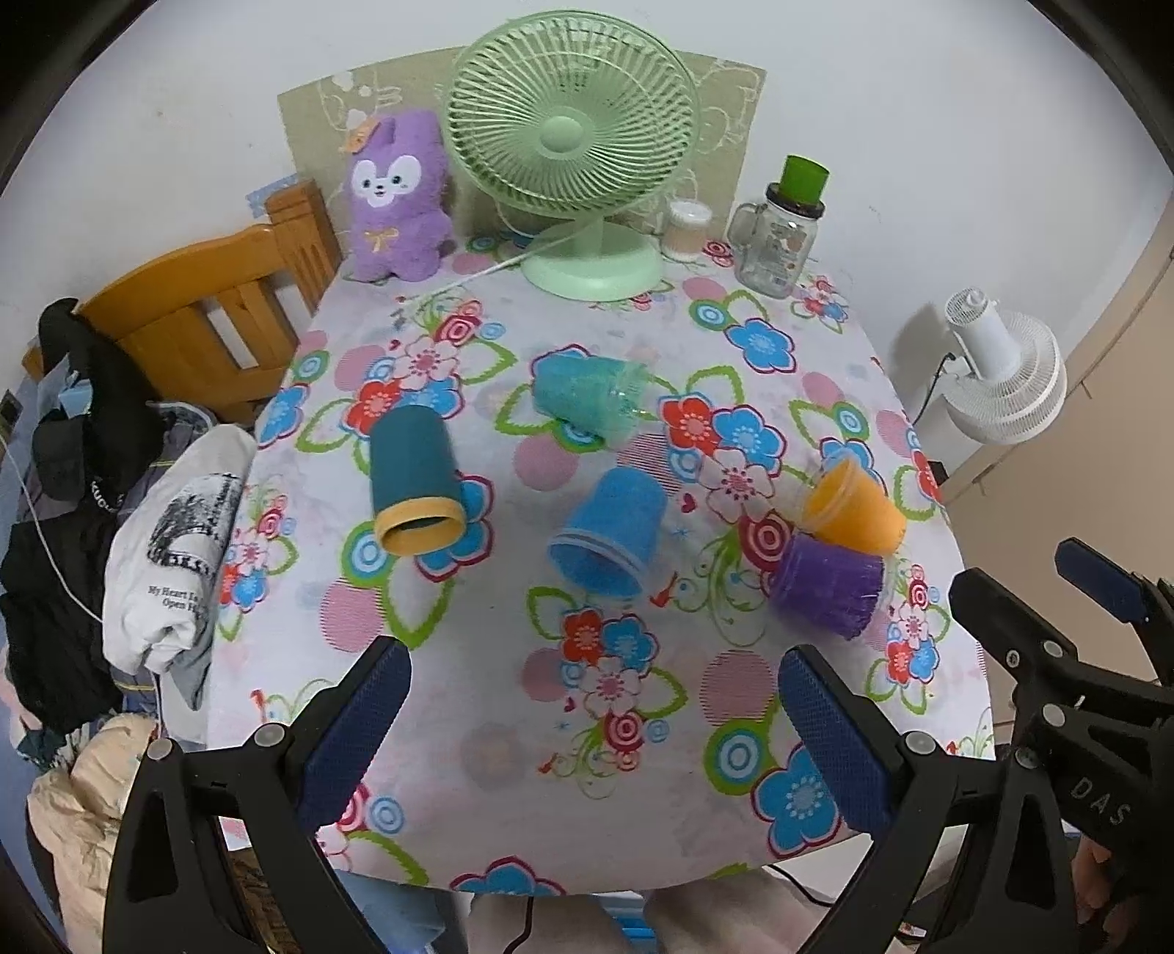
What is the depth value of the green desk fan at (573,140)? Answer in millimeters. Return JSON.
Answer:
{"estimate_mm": 267}
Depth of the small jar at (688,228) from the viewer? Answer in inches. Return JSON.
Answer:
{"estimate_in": 18.8}
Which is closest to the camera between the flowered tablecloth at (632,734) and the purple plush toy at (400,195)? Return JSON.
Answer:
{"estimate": "flowered tablecloth"}
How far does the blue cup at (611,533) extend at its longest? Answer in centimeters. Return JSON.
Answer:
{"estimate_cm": 9.6}
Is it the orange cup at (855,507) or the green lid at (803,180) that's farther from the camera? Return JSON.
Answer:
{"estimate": "green lid"}
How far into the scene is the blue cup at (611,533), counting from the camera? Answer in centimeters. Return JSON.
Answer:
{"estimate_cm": 27.2}
